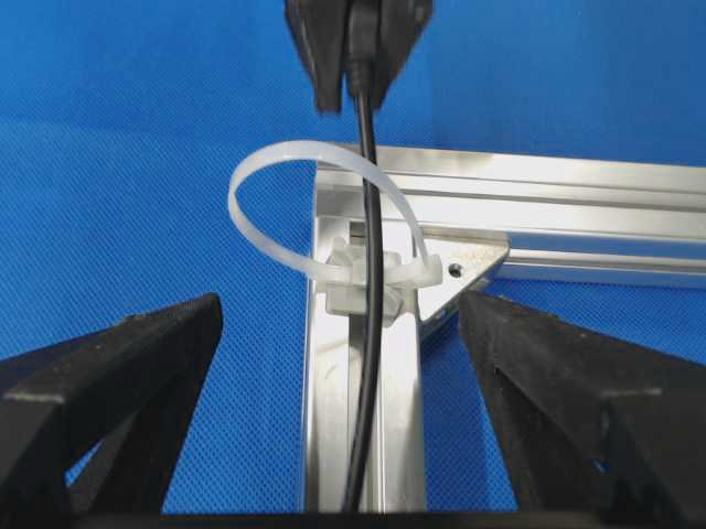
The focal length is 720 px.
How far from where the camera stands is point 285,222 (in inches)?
9.22

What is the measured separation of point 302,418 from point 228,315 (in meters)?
0.05

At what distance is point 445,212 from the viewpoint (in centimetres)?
20.8

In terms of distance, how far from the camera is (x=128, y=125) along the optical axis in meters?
0.25

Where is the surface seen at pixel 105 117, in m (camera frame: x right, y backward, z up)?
(-0.085, -0.249, 0.055)

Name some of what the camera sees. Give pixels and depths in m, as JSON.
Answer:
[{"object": "small white mount", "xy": [360, 281], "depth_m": 0.186}]

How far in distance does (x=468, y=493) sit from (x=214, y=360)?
3.16 inches

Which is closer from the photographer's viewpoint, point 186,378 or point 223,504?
point 186,378

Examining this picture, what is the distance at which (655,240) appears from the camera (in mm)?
211

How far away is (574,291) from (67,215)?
16.4 centimetres

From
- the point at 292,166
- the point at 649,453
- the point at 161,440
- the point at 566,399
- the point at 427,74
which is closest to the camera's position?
the point at 649,453

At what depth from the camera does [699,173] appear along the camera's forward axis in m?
0.22

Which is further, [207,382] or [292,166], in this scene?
[292,166]

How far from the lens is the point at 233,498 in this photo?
189 mm

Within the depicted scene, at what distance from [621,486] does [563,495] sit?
0.111 feet

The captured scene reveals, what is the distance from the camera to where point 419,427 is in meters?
0.18

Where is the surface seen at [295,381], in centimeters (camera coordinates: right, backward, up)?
(-1.5, -20.7, -3.1)

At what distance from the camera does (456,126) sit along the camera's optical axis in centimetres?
26.4
